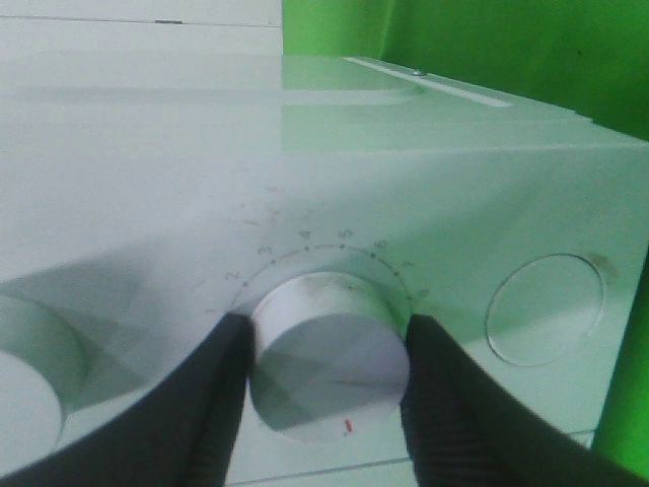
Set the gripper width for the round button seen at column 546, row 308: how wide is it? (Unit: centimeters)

3.2

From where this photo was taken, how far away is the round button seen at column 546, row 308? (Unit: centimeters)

13.1

